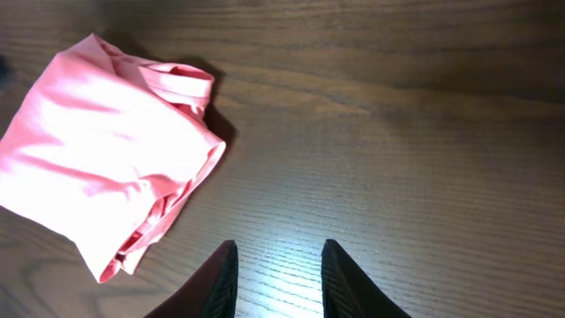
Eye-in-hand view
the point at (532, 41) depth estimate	18 centimeters.
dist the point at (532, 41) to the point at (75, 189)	36 centimeters.
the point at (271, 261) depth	24 centimeters.
